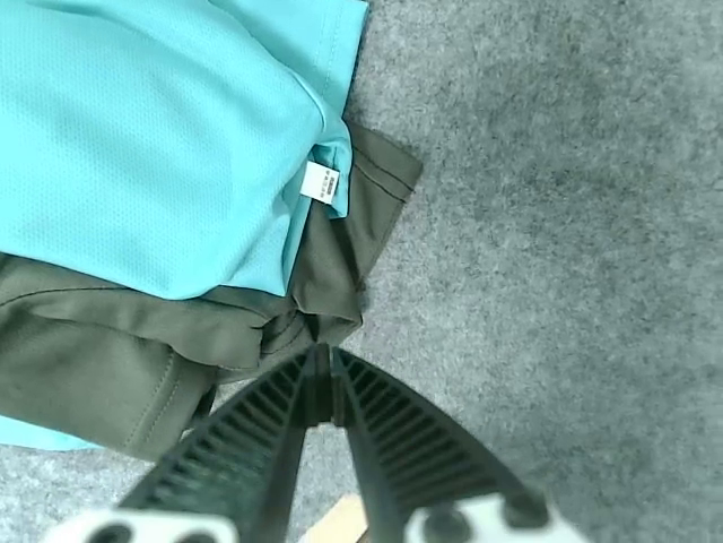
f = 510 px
the olive shirt near (x=79, y=375) observed depth: 0.18 m.
depth reading for point (x=193, y=453): 0.09 m.
distance the olive shirt near (x=79, y=375) to point (x=254, y=232): 0.08 m.
point (x=613, y=70) vs point (x=32, y=52) farther: Point (x=613, y=70).
